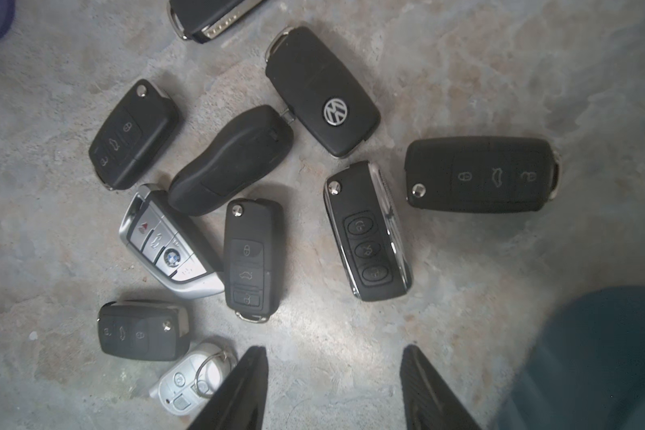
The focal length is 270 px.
If the car key seen at (x=468, y=173) and the black key seen at (x=323, y=94) were packed into a tray keeping their left-to-right order from the photo, which end would the black key seen at (x=323, y=94) go in, right or left? -> left
Suppose the black key seen at (x=323, y=94) stays put and the car key seen at (x=468, y=173) gets nudged away from it. Seen from the camera, does the car key seen at (x=468, y=173) slide left or right? -> right
